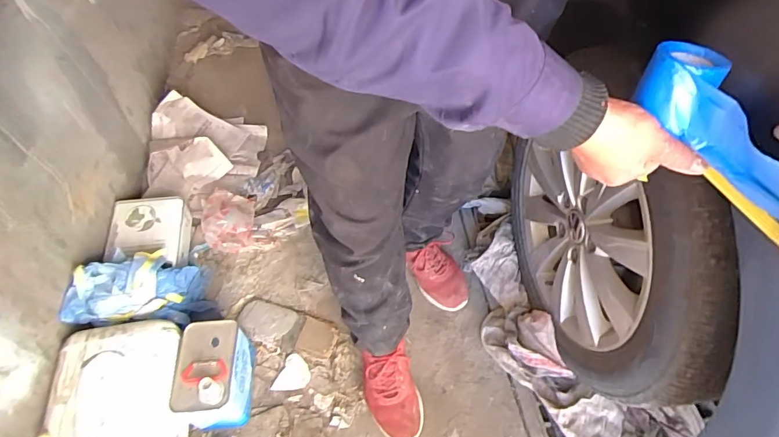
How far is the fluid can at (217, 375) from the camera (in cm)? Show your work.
Endpoints: (212, 320), (212, 430)
Real size ≈ 22.4 cm
Apparent size = 430 − 320 = 110 px
Focal length ≈ 440 px
Depth = focal length × real size / apparent size = 440 × 22.4 / 110 = 89.6 cm
